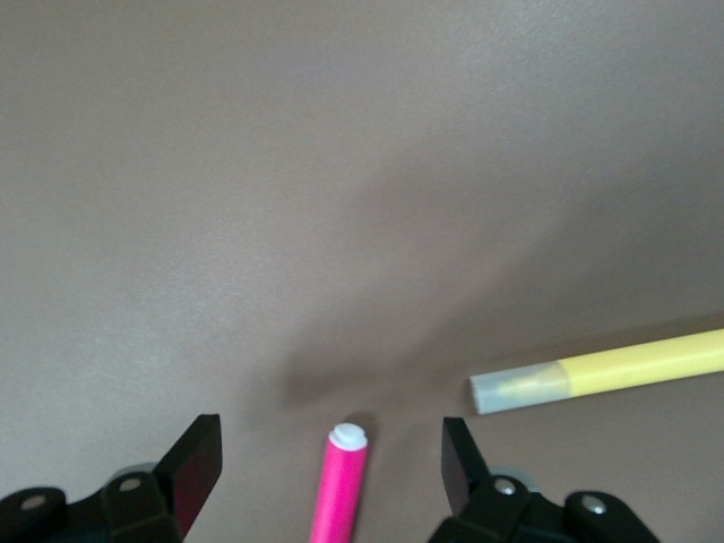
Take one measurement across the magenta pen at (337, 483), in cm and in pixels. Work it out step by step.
Real size ≈ 1.7 cm
Opposite edges: (320, 481), (361, 488)
Size in pixels = √((361 - 320)² + (488 - 481)²) = 42 px
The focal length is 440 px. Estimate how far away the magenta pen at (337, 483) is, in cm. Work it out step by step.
Distance from the camera = focal length × real size / size in pixels = 440 × 1.7 / 42 = 17.8 cm
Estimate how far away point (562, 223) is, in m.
0.177
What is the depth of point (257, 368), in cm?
18.4
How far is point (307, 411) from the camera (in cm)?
18.5
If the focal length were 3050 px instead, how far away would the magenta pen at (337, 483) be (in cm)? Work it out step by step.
Distance from the camera = focal length × real size / size in pixels = 3050 × 1.7 / 42 = 123.5 cm
